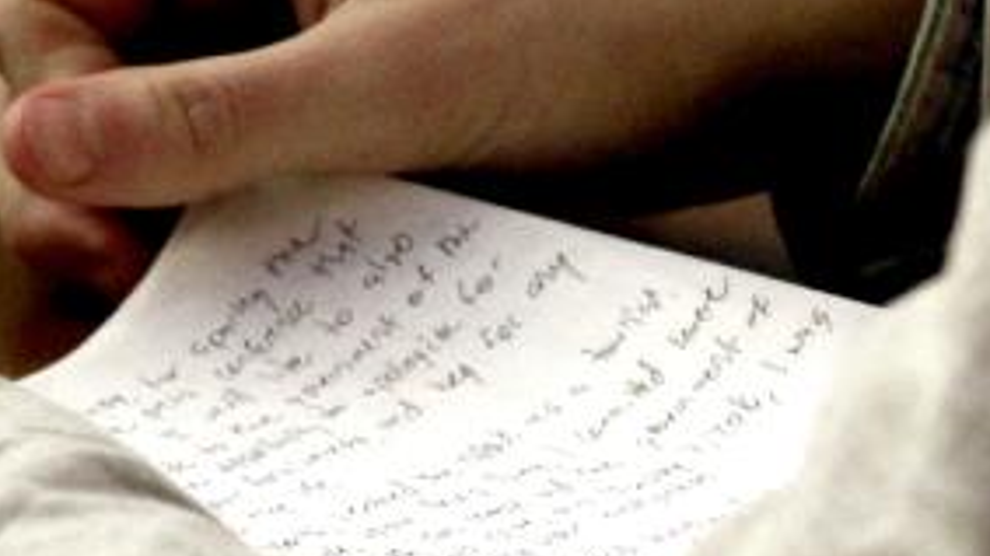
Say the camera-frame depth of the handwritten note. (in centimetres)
88.6 cm.

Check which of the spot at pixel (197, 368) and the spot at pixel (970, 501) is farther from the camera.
It's the spot at pixel (197, 368).

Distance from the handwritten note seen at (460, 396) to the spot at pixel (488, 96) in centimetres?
They're about 8.7 cm apart.

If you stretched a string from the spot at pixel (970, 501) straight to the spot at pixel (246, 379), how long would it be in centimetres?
About 26.9 cm.

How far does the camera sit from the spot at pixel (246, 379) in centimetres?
Roughly 89.1 cm from the viewpoint.

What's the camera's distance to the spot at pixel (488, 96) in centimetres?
95.3 cm from the camera.

